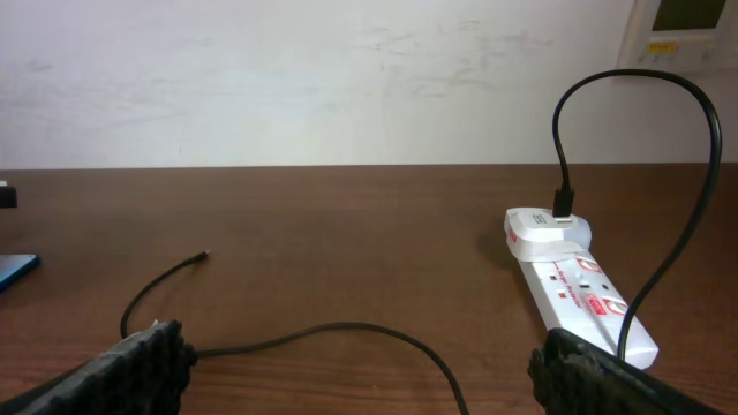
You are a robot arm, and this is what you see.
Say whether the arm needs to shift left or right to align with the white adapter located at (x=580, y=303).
Right
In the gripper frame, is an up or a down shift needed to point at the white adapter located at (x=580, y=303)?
Down
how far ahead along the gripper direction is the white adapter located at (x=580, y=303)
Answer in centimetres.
Approx. 17.1 cm
